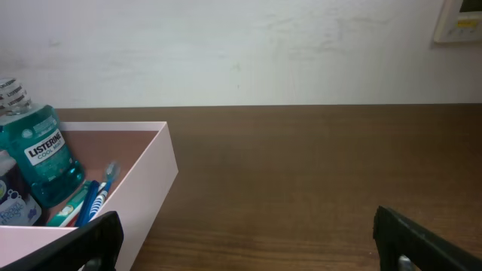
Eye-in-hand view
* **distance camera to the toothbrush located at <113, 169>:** 0.393 m
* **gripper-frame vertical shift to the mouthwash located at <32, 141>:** 0.064 m down
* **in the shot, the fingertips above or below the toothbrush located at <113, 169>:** Below
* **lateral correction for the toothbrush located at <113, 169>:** Left
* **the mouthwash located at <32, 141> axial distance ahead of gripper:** 0.201 m
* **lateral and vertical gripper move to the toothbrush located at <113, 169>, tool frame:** 0.205 m to the left / 0.144 m down
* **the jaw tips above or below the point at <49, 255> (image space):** Above
